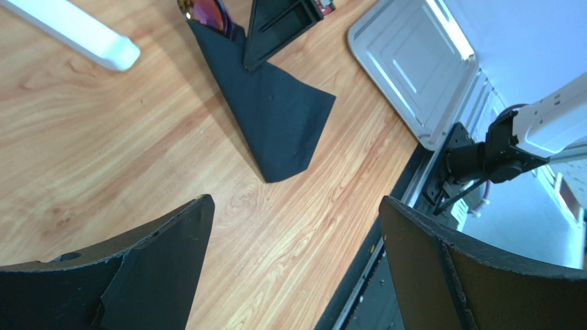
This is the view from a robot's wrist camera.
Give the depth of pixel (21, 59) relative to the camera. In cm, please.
It's 25.5cm away.
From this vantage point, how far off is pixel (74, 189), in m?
Depth: 0.256m.
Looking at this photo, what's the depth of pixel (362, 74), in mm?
It's roughly 480mm from the lens.
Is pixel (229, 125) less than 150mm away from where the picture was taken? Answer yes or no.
no
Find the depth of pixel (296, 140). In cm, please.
37.7cm.
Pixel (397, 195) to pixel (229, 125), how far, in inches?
~11.1in
